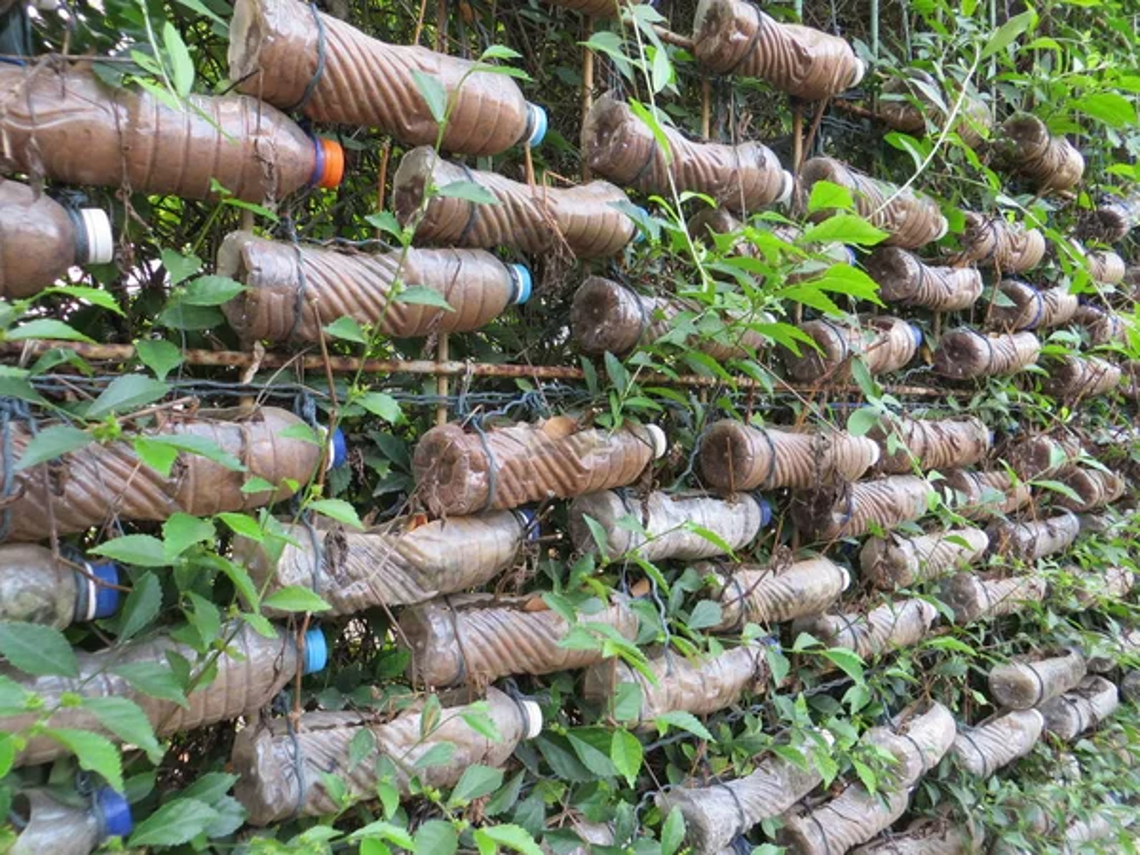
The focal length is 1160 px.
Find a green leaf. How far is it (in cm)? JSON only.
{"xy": [173, 823], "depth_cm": 68.3}
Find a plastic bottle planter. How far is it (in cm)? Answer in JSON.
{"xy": [360, 289], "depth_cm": 78.3}
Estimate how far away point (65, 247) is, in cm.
67.2
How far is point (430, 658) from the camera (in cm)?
82.6
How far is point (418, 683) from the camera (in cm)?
84.3
